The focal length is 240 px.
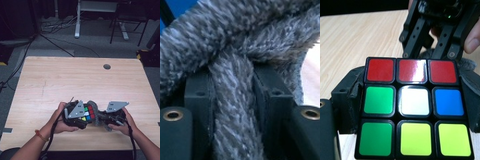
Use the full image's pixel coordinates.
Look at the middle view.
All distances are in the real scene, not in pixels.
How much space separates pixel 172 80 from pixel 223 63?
0.019 metres

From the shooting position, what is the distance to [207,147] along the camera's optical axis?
2.90 inches

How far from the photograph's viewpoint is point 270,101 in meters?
0.074

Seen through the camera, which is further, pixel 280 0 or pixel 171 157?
pixel 280 0

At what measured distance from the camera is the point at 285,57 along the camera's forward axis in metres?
0.096

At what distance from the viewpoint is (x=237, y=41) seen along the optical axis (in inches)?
3.46

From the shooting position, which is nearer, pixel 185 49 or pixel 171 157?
pixel 171 157

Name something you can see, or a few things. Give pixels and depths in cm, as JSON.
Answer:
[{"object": "fuzzy grey cloth", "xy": [233, 55], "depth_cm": 8.6}]

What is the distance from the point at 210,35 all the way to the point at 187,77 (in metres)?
0.017

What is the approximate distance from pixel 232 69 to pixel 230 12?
20mm

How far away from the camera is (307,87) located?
0.187 meters

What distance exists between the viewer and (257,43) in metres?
0.089

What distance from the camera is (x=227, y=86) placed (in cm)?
8.0

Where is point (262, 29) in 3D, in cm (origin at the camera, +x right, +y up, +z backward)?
(0.8, 1.9, -8.9)

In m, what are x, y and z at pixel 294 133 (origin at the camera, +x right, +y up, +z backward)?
(0.014, -0.014, -0.068)

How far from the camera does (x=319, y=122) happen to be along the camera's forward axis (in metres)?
0.070

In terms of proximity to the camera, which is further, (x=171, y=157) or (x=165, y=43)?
(x=165, y=43)
